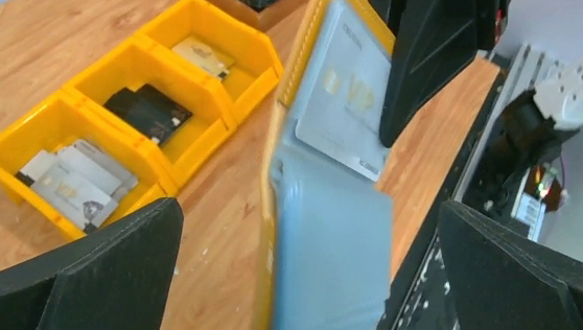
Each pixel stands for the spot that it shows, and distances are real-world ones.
**Give an estimate of the distance between the spot at (145, 193) and the spot at (347, 65).**
40.0 cm

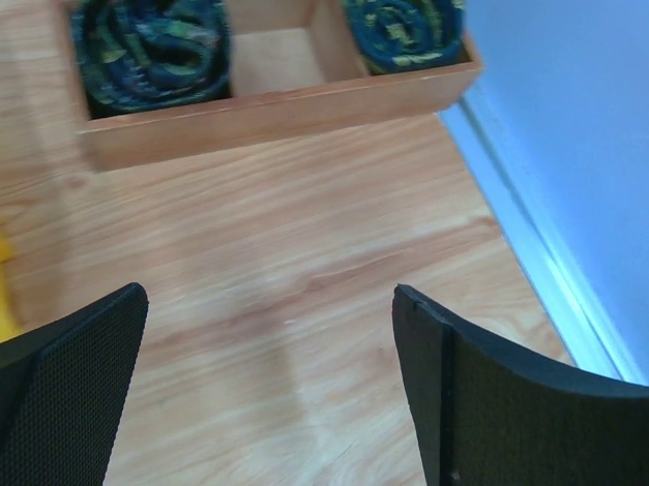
**Give an estimate of the distance between the spot at (593, 381) and the spot at (85, 39).**
26.4 cm

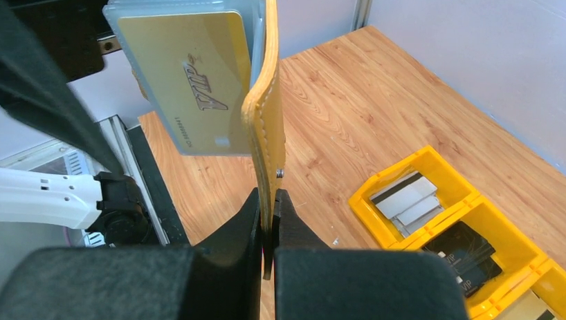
**Give an estimate of the distance between the spot at (147, 156) and the spot at (167, 92).**
55.8 cm

